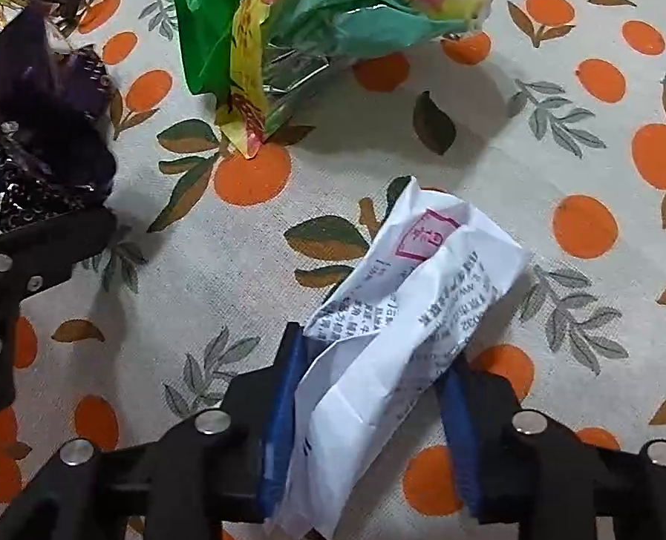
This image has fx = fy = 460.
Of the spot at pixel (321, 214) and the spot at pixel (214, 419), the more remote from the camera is the spot at pixel (321, 214).
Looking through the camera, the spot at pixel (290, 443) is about 0.088 meters away.
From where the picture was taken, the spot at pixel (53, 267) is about 0.112 meters away.
